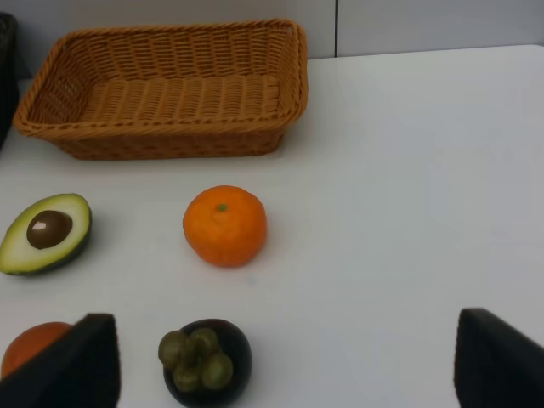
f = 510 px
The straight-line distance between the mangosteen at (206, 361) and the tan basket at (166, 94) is 40.5 cm.
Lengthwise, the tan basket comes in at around 31.1 cm.
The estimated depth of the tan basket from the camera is 65.4 cm.
